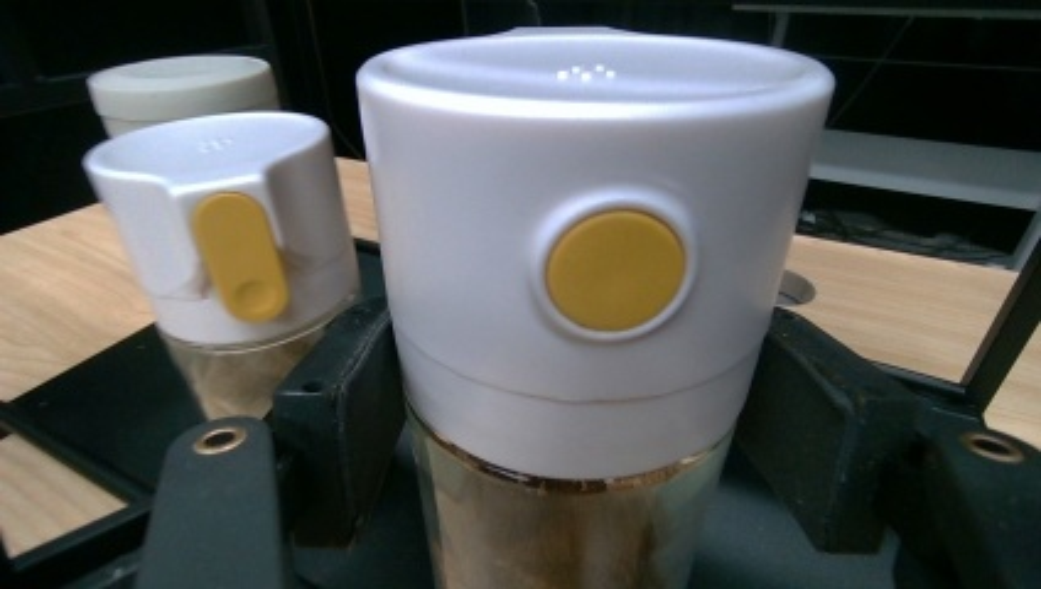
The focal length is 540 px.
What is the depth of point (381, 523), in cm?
18.8
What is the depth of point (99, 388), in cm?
24.8
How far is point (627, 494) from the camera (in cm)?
6.5
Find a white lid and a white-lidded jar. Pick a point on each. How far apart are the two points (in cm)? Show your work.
White lid: at (168, 89), depth ≈ 16.7 cm
White-lidded jar: at (214, 185), depth ≈ 11.5 cm
Difference in the image plane ≈ 6.1 cm
Depth difference = 16.7 − 11.5 = 5.2 cm
Straight-line distance = √(difference in the image plane² + depth difference²) = √(6.1² + 5.2²) = 8.0 cm
